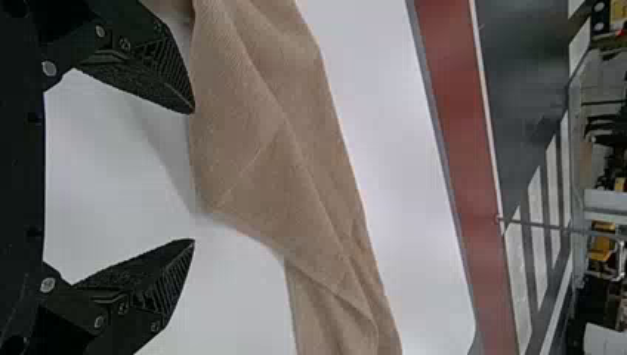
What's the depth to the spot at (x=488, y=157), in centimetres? roughly 299.3 cm
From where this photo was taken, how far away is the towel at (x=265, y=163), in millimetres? roughly 305 mm
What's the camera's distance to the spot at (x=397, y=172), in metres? roughly 0.484 m
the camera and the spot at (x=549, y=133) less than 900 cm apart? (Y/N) Y
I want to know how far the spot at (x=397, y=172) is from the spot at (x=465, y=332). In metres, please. roughly 0.463 m
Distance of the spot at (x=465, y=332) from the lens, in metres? roughly 0.702 m
